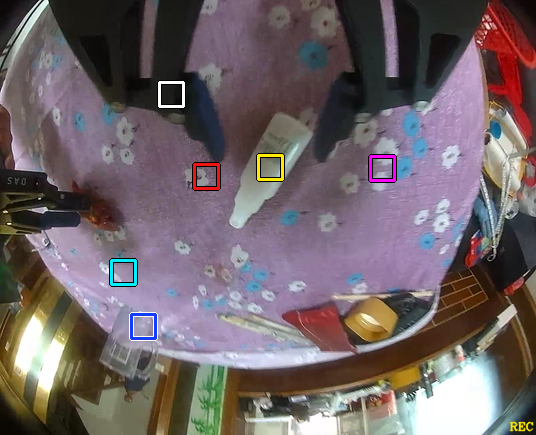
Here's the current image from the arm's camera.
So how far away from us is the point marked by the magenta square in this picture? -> about 15.9 centimetres
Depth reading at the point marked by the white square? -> about 6.2 centimetres
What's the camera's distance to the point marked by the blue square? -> about 33.0 centimetres
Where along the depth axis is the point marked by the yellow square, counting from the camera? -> about 13.6 centimetres
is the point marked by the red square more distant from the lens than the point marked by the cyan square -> no
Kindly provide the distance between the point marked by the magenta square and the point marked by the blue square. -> about 49.6 centimetres
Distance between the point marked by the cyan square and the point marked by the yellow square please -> about 29.6 centimetres
